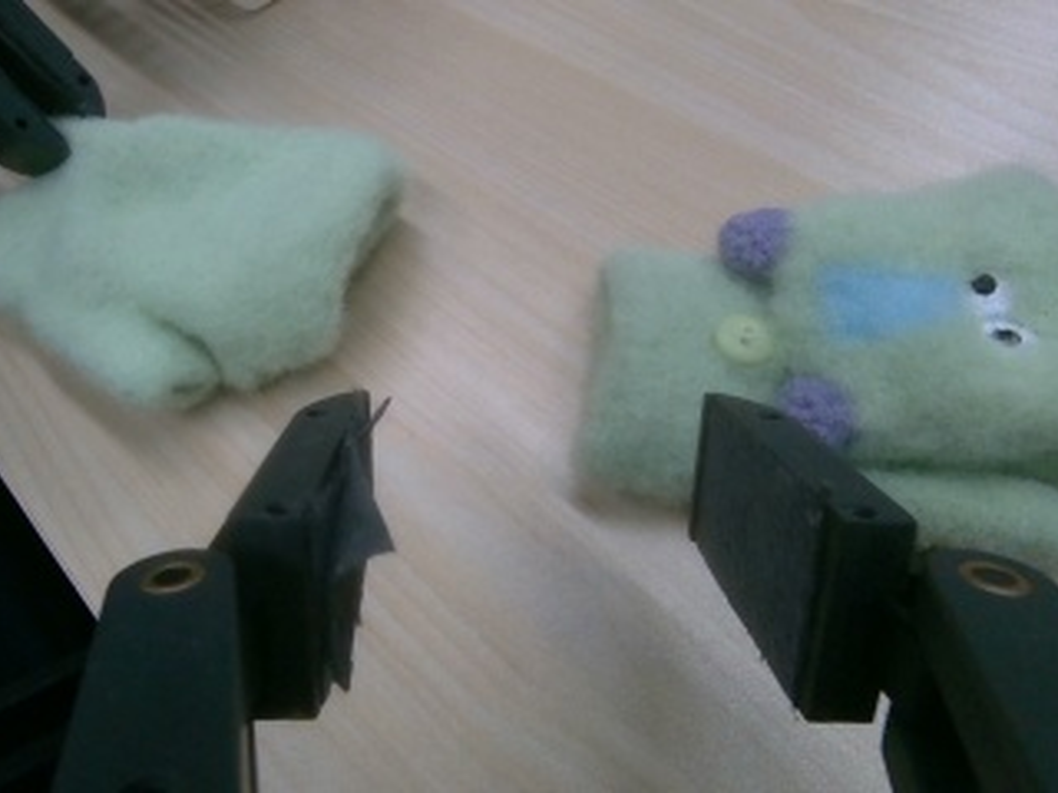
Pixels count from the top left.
Prompt: To push the pale-green button located at (745, 338) away from the toy, should I put my hand on the left or right side of the pale-green button located at (745, 338), as seen from the camera?
Response: right

Prompt: Which way, right or left in the image, would the toy be shoved if the pale-green button located at (745, 338) were pushed straight into it?
Response: right

